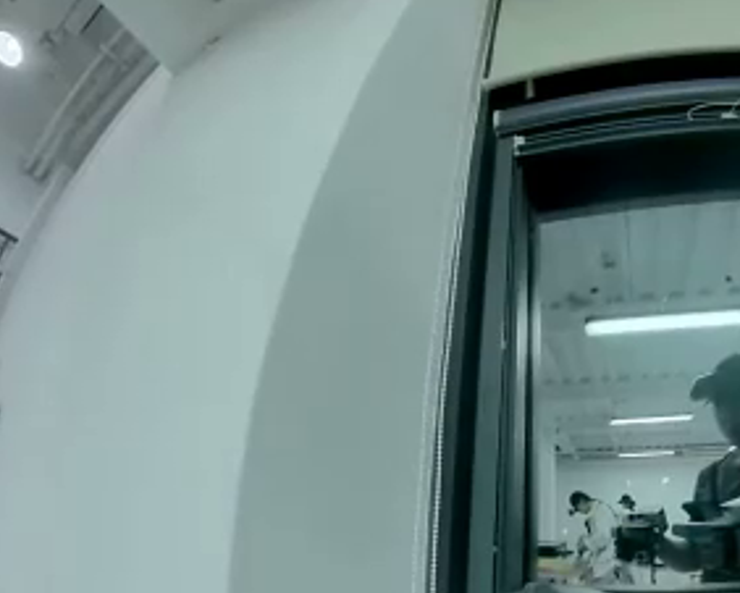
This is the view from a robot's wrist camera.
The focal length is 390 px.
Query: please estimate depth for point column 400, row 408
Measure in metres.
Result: 0.391
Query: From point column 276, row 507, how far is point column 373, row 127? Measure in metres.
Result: 0.366
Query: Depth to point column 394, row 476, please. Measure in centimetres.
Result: 35.9
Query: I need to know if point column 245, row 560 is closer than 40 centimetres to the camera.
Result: yes
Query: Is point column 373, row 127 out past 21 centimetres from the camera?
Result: yes
